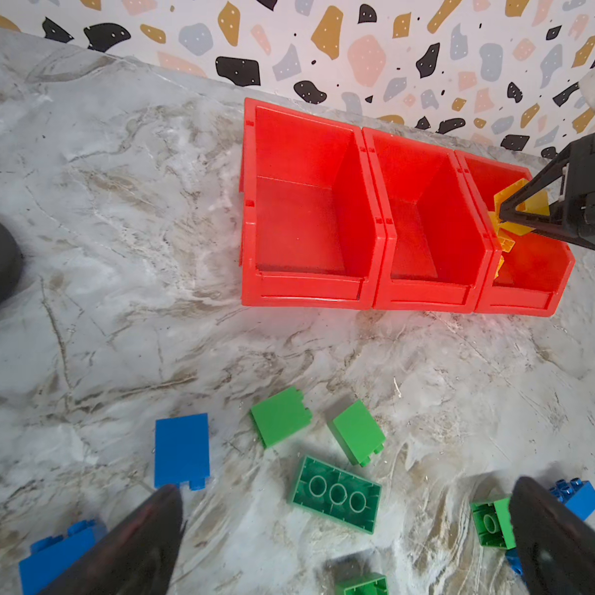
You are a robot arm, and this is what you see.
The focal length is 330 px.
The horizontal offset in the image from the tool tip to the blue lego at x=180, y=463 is 0.10m left.
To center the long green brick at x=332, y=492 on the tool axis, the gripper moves 0.01m left and 0.14m down.
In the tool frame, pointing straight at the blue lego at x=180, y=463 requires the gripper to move down.
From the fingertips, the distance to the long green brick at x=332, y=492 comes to 0.17m.
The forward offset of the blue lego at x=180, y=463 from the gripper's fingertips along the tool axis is 0.09m.
